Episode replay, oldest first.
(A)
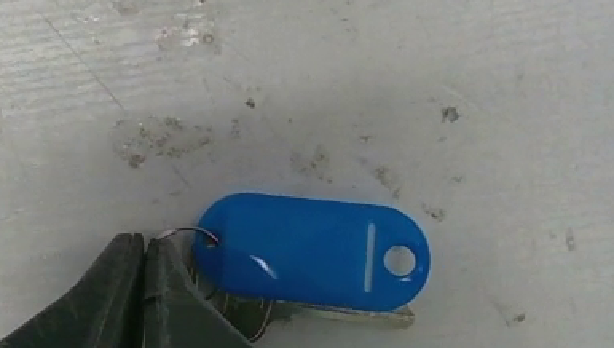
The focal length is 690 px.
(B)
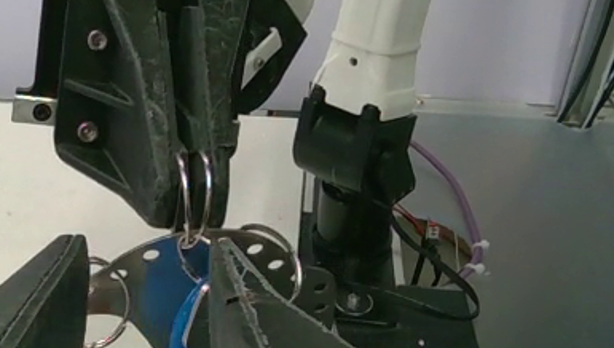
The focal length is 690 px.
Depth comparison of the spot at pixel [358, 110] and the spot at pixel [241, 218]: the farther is the spot at pixel [241, 218].
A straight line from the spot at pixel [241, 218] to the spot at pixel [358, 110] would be seven inches long.
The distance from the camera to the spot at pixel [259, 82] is fourteen inches.
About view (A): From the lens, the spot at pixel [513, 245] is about seven inches away.
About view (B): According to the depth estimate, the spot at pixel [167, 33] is eight inches from the camera.
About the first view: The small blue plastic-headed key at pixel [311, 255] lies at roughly six inches from the camera.
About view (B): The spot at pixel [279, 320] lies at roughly four inches from the camera.
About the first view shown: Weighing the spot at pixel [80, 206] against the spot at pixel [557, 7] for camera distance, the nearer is the spot at pixel [80, 206].
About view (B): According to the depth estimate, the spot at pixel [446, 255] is twenty-five inches from the camera.
